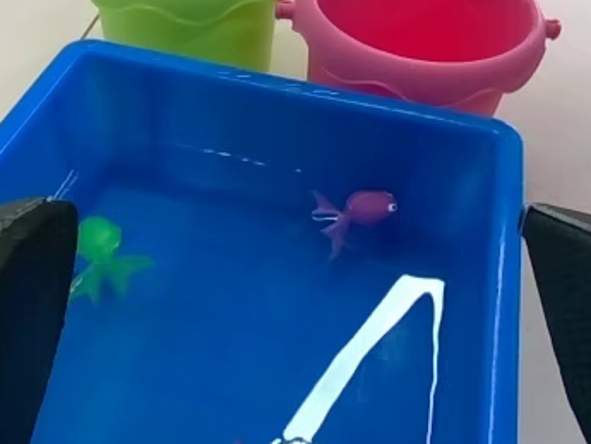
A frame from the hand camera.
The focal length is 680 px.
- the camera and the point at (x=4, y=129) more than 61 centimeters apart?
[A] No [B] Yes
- A
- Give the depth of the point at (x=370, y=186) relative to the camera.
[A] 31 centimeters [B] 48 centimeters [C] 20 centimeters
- A
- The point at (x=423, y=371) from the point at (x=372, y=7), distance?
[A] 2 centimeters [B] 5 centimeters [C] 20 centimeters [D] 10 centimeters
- C
